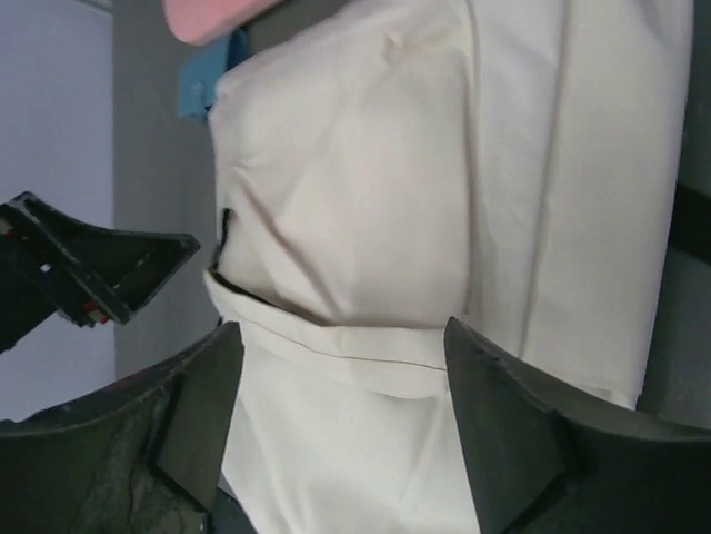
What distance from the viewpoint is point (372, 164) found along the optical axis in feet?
0.739

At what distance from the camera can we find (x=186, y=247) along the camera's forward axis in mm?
338

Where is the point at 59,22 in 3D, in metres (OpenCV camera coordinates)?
(-0.497, -0.416, 0.723)

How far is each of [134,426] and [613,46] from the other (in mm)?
217

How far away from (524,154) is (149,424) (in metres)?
0.183

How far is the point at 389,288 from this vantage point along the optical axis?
0.727ft

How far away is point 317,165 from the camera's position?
247mm

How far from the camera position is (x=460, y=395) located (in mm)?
129

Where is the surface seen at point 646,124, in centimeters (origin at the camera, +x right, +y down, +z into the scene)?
(12.1, -6.1, 17.9)

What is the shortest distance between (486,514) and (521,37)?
189 millimetres

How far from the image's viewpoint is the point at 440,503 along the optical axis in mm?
227

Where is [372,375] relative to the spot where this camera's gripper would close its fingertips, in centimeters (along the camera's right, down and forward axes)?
(1.3, 3.5, 8.2)

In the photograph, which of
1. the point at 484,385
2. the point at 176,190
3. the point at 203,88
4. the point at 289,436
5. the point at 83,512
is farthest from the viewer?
the point at 176,190

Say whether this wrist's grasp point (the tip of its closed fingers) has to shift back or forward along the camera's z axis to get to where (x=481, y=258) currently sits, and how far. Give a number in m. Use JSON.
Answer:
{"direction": "forward", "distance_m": 0.055}

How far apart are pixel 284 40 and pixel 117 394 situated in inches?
16.03

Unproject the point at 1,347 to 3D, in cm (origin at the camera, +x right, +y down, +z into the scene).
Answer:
(-23.4, 5.1, 28.4)

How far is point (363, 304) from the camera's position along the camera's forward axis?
0.748 ft

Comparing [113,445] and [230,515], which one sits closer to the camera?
[113,445]

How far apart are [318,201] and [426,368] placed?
108mm

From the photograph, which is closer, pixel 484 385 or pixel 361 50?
pixel 484 385

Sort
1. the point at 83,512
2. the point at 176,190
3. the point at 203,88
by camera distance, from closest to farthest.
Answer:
the point at 83,512, the point at 203,88, the point at 176,190

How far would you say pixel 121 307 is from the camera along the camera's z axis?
292 mm

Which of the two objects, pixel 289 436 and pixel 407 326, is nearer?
pixel 407 326

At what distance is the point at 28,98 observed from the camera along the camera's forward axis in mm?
696

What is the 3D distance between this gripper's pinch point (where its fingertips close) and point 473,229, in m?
0.090

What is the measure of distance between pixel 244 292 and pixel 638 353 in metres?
0.223

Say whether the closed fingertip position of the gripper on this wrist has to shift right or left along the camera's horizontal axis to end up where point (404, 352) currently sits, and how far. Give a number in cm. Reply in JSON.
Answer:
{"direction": "right", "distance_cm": 2.8}
